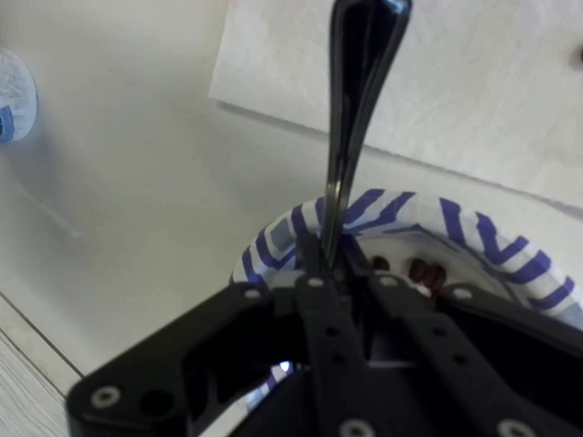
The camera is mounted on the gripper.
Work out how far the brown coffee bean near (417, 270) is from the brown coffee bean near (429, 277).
From the brown coffee bean near (417, 270) to the brown coffee bean near (429, 277) it is 5 mm.

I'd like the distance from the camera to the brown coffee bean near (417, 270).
The range from the camera to the brown coffee bean near (417, 270) is 189 mm.

